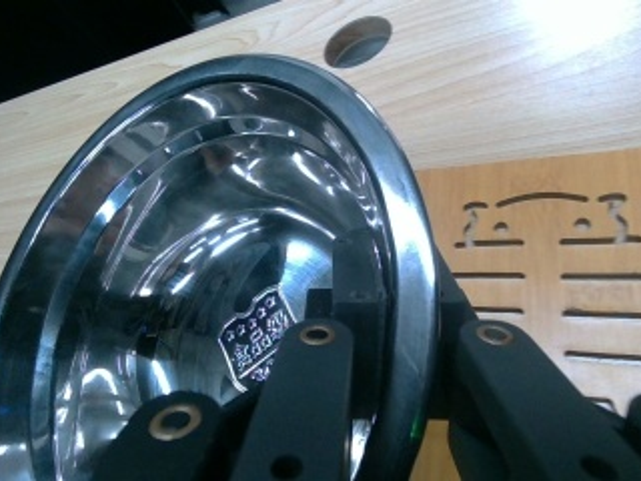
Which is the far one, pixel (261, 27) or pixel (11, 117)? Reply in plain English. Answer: I think pixel (11, 117).
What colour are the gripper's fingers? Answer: The gripper's fingers are black.
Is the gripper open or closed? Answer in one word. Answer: Closed
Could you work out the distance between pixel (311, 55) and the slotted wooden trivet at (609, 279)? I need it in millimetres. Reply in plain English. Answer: About 246 millimetres.
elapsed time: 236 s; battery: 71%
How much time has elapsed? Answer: 236 s
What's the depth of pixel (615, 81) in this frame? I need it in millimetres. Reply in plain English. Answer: That's 197 millimetres.
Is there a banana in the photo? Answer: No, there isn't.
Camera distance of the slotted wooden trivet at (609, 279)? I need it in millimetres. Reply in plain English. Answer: Somewhere near 156 millimetres.
